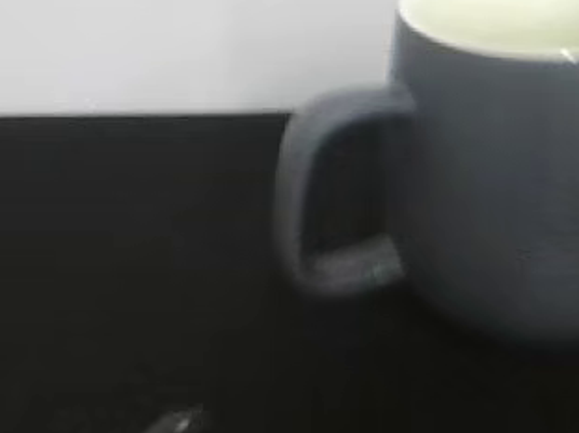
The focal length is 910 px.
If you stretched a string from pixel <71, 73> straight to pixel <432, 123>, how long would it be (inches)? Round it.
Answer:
9 inches.
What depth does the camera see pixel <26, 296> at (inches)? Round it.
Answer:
11 inches.
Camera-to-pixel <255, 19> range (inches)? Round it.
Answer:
14 inches.
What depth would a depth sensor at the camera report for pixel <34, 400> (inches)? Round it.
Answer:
9 inches.
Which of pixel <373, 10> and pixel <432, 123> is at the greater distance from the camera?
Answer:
Pixel <373, 10>.
